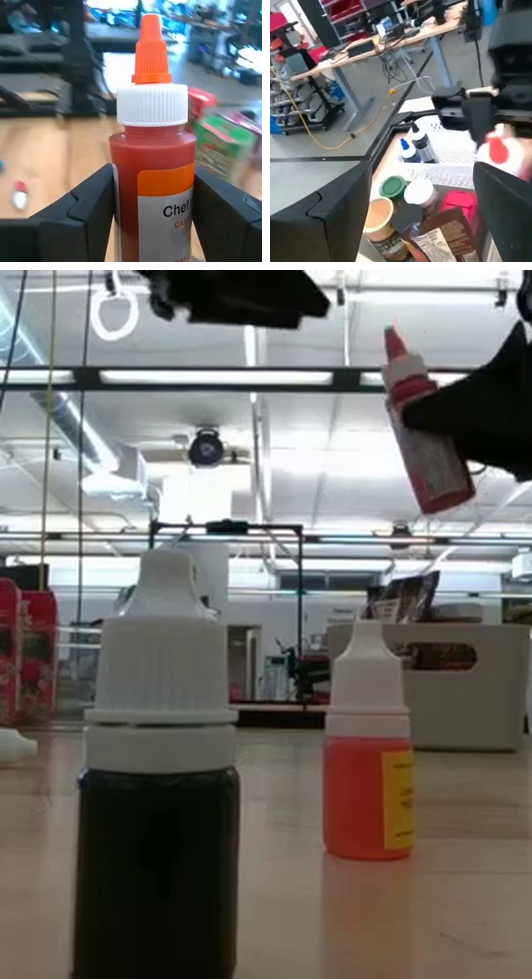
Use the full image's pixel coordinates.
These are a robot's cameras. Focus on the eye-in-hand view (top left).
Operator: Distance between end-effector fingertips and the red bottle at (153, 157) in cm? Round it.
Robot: 3
